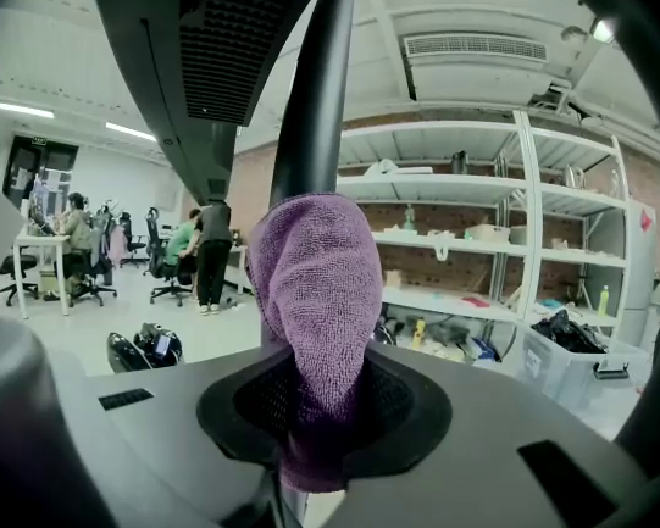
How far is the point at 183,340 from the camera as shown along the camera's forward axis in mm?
1294

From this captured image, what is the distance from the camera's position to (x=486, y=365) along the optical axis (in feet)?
2.851

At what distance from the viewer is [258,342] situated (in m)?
1.570

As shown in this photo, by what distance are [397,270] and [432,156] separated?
121.1 centimetres

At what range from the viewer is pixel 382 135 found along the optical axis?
50.23 inches

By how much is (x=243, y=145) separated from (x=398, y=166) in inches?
111.29

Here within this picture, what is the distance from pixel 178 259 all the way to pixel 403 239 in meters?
2.433

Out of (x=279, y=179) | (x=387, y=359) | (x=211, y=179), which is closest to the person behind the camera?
(x=387, y=359)

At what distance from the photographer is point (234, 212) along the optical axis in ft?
9.888

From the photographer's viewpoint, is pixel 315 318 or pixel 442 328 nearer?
pixel 315 318

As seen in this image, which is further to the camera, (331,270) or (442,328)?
(442,328)

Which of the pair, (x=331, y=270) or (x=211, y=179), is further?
(x=211, y=179)

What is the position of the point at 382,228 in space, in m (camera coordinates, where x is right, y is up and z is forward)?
(0.557, 0.371, 1.888)

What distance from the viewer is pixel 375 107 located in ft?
5.587

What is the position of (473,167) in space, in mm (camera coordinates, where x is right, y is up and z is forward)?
(1429, 925, 1400)

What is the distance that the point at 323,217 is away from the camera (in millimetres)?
95

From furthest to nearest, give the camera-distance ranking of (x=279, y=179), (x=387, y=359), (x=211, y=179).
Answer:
(x=211, y=179)
(x=279, y=179)
(x=387, y=359)

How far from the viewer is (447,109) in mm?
1437

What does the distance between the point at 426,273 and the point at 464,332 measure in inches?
25.84

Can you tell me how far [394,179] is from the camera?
1.182m

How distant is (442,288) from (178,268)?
297.9 cm

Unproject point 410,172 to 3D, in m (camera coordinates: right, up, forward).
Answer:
(0.564, 0.631, 1.131)

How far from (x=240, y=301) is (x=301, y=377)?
2765 millimetres
